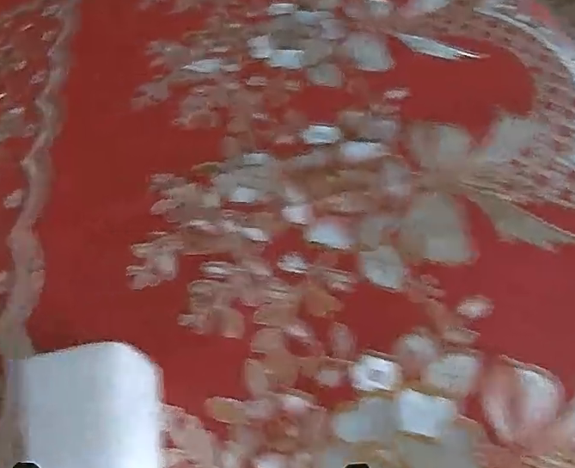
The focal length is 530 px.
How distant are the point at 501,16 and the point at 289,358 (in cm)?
20.8

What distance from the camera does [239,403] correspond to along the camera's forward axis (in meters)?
0.164

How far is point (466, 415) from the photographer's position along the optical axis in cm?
14.9

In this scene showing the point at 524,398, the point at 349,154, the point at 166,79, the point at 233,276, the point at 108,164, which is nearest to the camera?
the point at 524,398

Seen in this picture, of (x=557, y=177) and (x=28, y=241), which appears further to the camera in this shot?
(x=28, y=241)

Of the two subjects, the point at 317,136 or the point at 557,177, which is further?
the point at 317,136

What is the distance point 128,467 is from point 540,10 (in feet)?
0.954

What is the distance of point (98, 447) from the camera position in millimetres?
149

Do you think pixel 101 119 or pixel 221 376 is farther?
pixel 101 119

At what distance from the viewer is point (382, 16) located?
10.16 inches

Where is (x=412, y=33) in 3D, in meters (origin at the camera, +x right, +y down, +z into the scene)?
(0.065, -0.101, 0.247)

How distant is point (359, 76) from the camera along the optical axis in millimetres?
235

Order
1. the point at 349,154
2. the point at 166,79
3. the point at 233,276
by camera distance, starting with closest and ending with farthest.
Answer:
the point at 233,276
the point at 349,154
the point at 166,79

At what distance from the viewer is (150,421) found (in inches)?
6.37

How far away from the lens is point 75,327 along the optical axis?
192mm

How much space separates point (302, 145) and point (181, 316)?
0.086m

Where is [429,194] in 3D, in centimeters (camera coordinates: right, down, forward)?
(5.3, -1.6, 19.4)

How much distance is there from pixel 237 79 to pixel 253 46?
0.085 ft

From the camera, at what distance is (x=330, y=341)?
0.558ft

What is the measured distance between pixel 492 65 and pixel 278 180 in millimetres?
118

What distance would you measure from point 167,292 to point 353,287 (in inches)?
2.68

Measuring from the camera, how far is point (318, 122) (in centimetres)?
22.4

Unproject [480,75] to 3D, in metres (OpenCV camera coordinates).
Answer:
(0.089, -0.074, 0.224)
